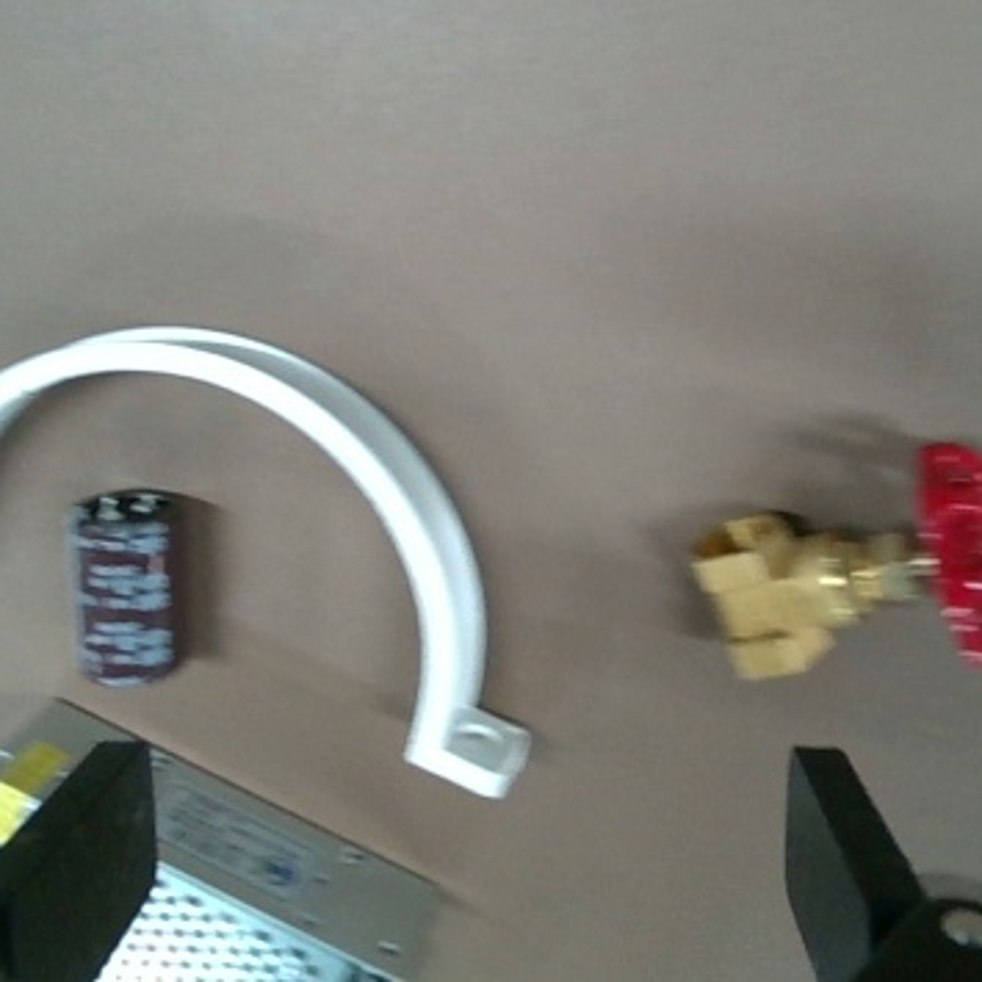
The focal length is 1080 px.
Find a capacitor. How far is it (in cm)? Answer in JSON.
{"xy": [128, 590], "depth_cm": 28.0}
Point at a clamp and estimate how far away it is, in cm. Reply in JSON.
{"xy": [380, 457], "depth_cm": 26.5}
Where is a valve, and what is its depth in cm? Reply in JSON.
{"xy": [861, 590], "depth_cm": 25.2}
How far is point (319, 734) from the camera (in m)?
0.31
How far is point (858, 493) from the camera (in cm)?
27.1
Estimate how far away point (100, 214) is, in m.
0.28
